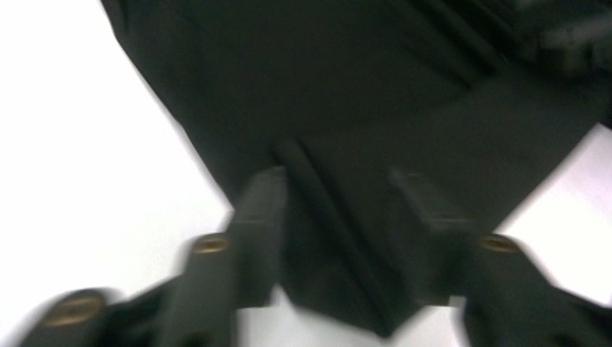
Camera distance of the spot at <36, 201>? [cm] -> 12.0 cm
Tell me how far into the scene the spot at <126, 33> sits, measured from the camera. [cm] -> 16.2 cm
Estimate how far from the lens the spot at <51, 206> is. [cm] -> 12.1 cm
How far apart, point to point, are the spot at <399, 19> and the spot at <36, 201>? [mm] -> 226 mm
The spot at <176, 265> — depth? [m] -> 0.123 m
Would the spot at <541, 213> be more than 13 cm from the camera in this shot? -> yes
